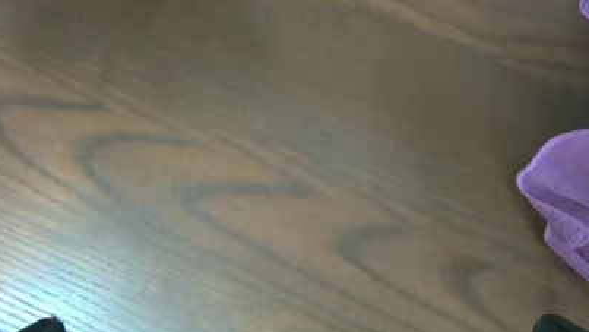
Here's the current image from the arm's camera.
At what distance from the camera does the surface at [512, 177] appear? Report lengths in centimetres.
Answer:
41.1
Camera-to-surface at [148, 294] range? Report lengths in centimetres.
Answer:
37.8
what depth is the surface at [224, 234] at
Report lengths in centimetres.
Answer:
39.2
